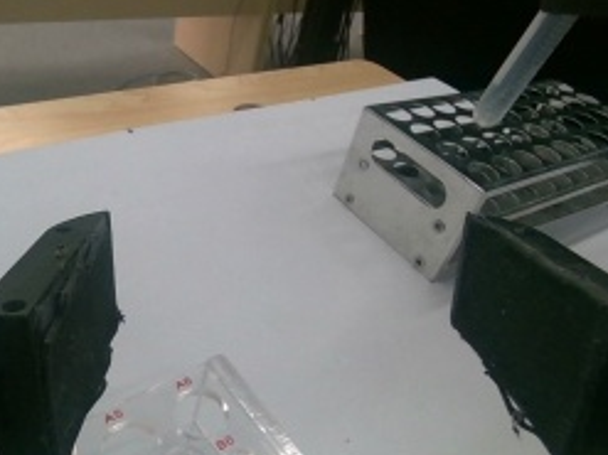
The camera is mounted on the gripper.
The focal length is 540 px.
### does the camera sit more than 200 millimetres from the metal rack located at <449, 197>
yep

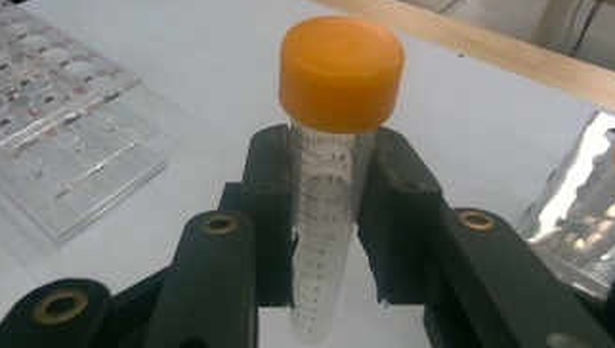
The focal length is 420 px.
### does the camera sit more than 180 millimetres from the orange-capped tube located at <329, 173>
nope

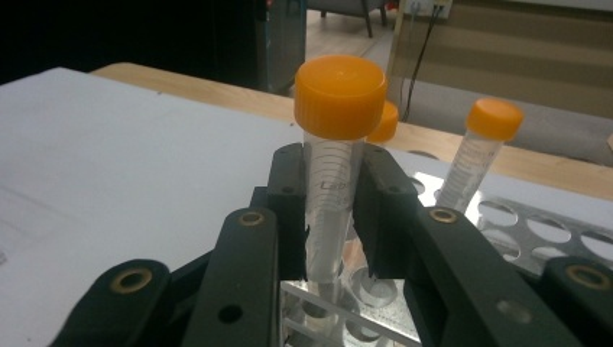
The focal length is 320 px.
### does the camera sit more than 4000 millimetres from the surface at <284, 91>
nope

